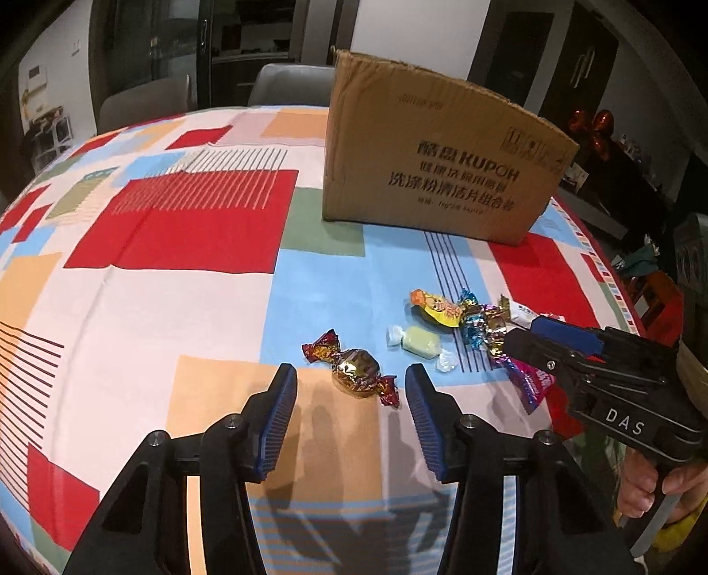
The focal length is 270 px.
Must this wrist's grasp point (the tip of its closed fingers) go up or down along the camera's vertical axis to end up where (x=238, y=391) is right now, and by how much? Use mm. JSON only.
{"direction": "down", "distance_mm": 18}

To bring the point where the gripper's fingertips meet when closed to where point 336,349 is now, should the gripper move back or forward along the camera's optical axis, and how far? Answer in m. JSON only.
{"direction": "forward", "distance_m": 0.031}

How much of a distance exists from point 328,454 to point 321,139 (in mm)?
421

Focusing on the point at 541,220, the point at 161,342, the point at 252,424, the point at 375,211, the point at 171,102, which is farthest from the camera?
the point at 171,102

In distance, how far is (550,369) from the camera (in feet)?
0.37

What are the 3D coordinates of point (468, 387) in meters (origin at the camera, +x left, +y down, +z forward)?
(-0.081, 0.059, 0.167)

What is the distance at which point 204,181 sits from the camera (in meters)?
0.27

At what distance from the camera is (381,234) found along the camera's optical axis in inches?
9.68

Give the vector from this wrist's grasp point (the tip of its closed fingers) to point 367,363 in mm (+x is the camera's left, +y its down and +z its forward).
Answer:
(-10, 1, 22)

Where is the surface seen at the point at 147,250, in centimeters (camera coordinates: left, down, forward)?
(18.5, -4.6, 19.5)

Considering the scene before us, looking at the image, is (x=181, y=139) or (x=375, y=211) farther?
(x=181, y=139)

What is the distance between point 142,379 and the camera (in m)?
0.13

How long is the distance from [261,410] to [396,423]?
3.72 inches

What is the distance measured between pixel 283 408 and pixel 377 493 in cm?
8.2

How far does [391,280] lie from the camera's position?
0.700 feet

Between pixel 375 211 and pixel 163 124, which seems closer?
pixel 375 211

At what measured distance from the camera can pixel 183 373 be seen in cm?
14.2

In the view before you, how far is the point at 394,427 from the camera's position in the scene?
0.15m

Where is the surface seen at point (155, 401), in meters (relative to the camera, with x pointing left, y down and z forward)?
(0.120, 0.062, 0.127)

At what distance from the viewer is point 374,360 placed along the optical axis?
15.4 centimetres

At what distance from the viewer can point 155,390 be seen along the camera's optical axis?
131 mm

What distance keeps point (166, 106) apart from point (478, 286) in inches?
32.72

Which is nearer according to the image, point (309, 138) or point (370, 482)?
point (370, 482)

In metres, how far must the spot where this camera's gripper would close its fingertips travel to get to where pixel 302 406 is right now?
0.04

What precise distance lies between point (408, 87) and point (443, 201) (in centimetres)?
11.2

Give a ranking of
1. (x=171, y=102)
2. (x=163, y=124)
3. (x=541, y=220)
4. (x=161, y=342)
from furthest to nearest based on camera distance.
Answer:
1. (x=171, y=102)
2. (x=163, y=124)
3. (x=541, y=220)
4. (x=161, y=342)

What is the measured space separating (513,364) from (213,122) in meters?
0.62
